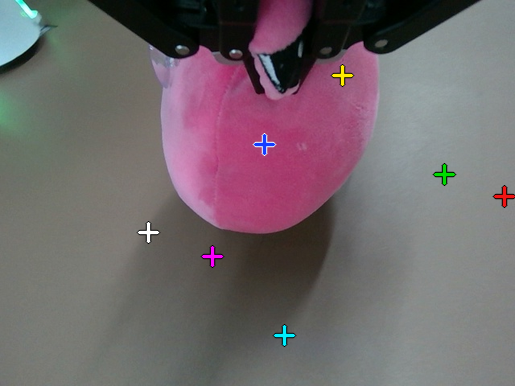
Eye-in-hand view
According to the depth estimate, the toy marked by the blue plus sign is 170 mm from the camera.
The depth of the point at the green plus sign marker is 288 mm.
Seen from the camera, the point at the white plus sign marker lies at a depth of 297 mm.
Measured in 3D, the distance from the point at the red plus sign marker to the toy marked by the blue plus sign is 236 mm.
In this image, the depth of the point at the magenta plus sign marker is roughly 276 mm.
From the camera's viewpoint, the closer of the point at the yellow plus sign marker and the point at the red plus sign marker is the point at the yellow plus sign marker.
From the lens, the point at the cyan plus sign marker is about 234 mm away.
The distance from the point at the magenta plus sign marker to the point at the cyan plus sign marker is 90 mm.
